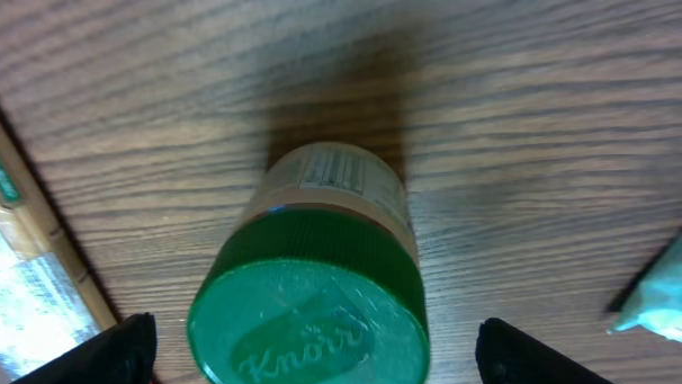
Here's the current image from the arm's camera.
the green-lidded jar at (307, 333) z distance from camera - 92mm
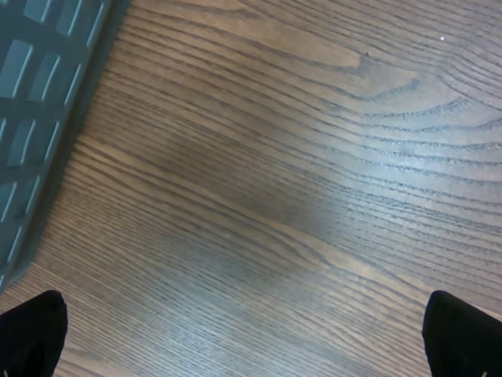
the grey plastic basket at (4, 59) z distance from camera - 144mm
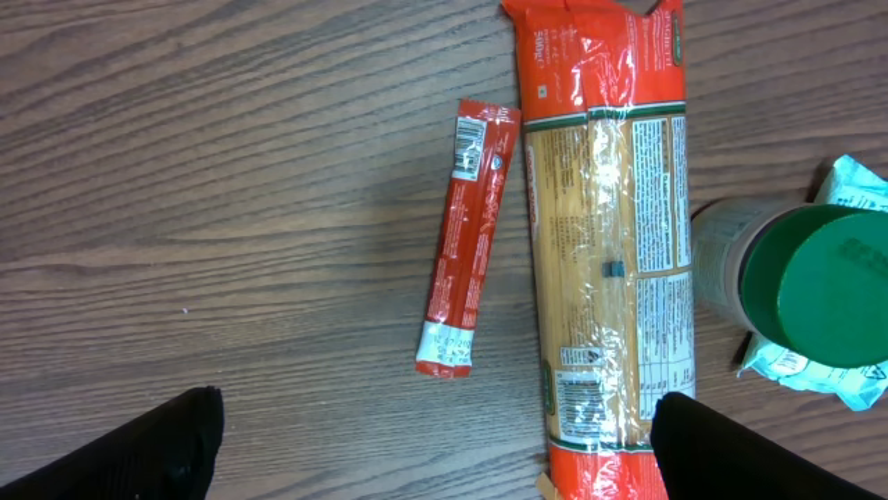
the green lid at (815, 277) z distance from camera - 178mm
